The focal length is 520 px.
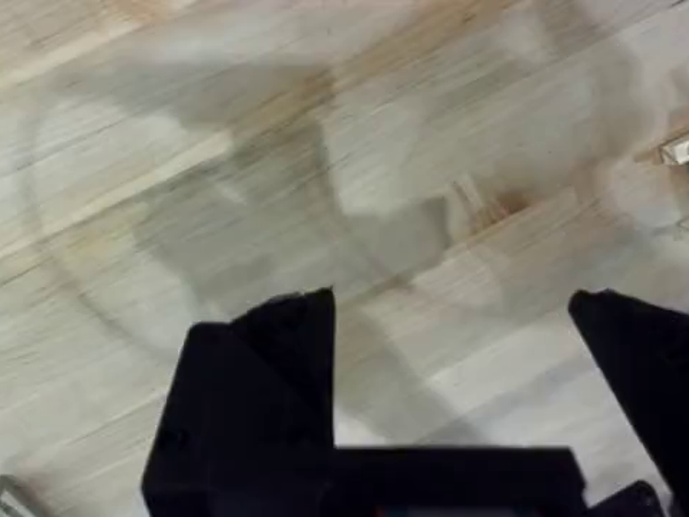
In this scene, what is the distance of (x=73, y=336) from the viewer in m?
0.36

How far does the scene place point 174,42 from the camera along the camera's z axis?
0.34 m

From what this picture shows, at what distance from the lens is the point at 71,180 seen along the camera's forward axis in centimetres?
34.5

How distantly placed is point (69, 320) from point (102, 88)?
0.16 m

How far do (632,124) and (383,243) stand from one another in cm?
22.0

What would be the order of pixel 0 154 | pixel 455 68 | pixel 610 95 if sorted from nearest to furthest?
pixel 0 154 < pixel 455 68 < pixel 610 95

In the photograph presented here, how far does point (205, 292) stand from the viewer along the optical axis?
14.83 inches

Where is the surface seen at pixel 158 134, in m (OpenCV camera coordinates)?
(-0.125, -0.083, 0.350)

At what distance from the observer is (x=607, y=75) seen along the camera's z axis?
0.41 meters

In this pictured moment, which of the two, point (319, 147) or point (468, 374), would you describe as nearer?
point (319, 147)

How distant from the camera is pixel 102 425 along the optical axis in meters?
0.38

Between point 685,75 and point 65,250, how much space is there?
0.48 m

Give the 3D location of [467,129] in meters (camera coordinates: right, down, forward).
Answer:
(0.091, -0.096, 0.392)

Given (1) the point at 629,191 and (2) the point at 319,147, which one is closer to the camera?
(2) the point at 319,147

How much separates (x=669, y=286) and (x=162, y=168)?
0.42 metres

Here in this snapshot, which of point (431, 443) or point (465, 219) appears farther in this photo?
point (431, 443)

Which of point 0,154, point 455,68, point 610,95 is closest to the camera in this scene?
point 0,154

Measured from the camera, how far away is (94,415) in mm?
377

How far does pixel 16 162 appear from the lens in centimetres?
33.6

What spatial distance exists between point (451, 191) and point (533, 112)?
8.6 cm

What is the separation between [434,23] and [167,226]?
9.28 inches

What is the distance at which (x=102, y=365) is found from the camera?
14.63 inches

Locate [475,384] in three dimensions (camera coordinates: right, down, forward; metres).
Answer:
(0.109, 0.104, 0.435)
